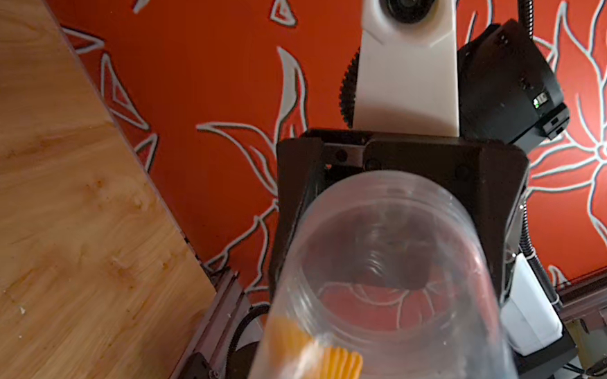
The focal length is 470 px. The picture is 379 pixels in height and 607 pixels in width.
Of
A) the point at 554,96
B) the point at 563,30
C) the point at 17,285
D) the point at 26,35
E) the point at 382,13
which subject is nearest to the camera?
the point at 382,13

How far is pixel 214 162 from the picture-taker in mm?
772

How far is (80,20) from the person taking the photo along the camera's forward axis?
73.5cm

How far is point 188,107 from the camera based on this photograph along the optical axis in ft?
2.467

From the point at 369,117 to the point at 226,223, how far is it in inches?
23.63

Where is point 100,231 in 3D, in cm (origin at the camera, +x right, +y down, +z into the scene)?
(-21.4, 4.6, 54.1)

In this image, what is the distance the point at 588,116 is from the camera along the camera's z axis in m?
0.685

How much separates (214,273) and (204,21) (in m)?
0.371

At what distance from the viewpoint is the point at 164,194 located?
0.793 meters

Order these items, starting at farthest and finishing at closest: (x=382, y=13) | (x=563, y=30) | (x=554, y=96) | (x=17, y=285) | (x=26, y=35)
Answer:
(x=563, y=30), (x=26, y=35), (x=17, y=285), (x=554, y=96), (x=382, y=13)

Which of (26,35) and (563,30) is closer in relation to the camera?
(26,35)

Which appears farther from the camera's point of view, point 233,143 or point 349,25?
point 233,143

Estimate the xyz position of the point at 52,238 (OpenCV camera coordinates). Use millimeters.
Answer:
(-229, 46, 471)

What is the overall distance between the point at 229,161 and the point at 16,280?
0.389 meters

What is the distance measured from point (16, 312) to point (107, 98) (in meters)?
0.424

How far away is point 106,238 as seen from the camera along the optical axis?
0.544 meters

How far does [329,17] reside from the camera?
0.696 metres

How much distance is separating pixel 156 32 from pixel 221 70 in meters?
0.098

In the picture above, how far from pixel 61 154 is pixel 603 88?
0.732 m

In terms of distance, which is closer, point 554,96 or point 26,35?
point 554,96

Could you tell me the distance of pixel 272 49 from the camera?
2.351ft

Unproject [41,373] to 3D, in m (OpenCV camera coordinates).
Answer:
(-0.205, 0.139, 0.393)

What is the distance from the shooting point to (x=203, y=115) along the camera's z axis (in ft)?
2.470
